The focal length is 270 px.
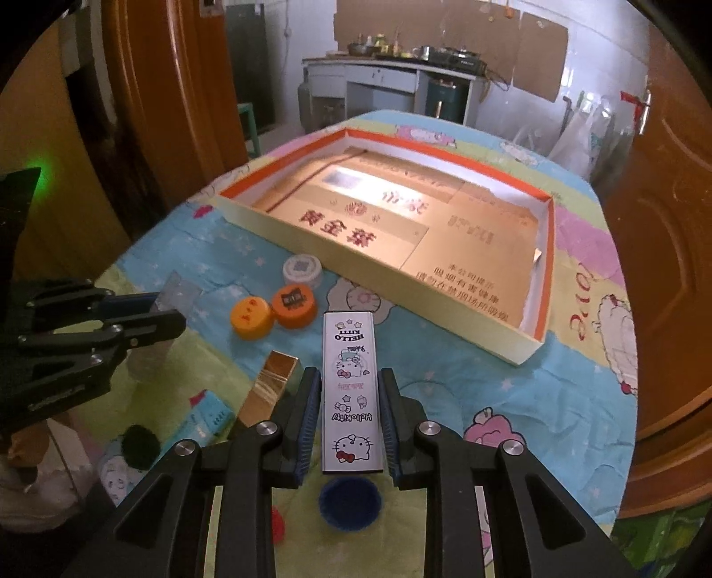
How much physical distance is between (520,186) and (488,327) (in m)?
0.226

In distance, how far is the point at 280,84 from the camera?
205.3 cm

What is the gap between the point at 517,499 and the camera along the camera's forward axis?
0.043m

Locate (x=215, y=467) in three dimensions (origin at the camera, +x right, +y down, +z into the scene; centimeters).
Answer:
(-3.8, 4.5, 6.0)

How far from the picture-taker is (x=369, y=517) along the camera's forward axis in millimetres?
102

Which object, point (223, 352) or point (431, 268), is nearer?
point (223, 352)

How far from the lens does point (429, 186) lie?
0.288 meters

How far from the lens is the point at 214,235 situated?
0.802 ft

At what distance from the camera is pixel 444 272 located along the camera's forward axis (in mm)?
208

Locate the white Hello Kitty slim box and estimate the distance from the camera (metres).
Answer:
[351, 395], 0.115 metres

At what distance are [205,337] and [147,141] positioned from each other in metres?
0.260

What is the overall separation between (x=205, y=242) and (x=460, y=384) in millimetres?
252

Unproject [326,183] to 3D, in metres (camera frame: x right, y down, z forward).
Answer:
(-0.027, -0.136, 0.288)

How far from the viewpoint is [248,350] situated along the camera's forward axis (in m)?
0.173

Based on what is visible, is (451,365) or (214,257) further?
(214,257)

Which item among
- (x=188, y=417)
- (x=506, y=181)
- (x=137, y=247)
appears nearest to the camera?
(x=188, y=417)

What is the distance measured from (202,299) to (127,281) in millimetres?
110

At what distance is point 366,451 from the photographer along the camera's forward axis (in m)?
0.101
